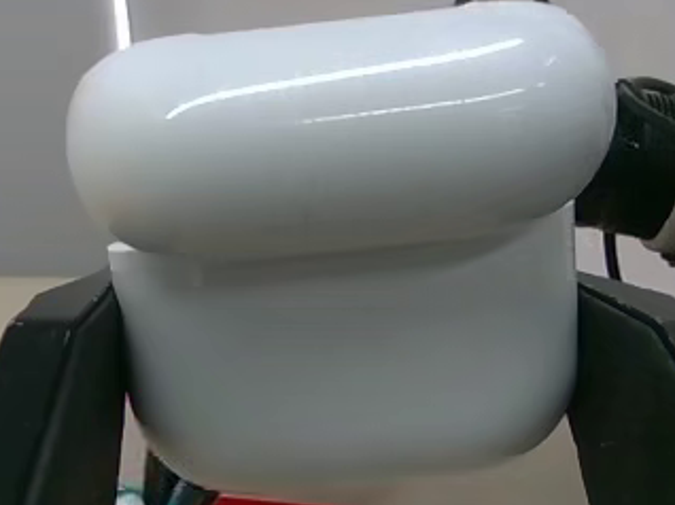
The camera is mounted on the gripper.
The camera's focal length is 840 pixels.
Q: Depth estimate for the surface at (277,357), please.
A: 9.0 cm
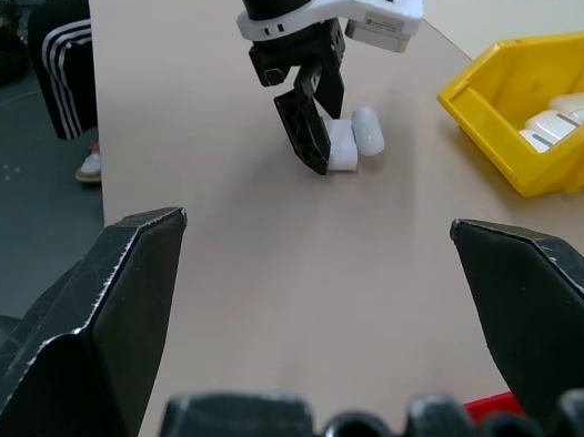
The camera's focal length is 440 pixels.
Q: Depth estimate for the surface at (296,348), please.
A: 24.2 cm
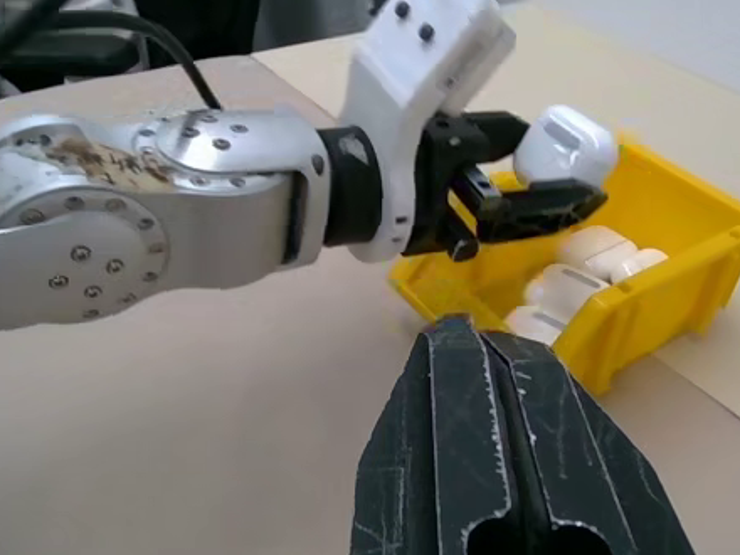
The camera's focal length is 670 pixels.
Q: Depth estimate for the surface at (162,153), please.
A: 23.2 cm
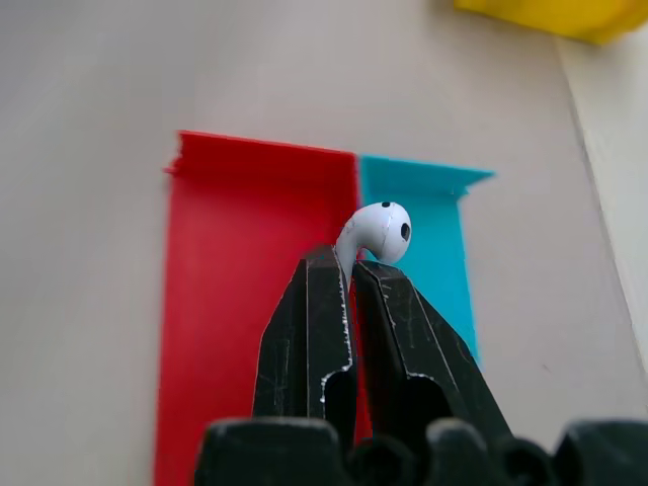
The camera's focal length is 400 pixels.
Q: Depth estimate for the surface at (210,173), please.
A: 17.3 cm
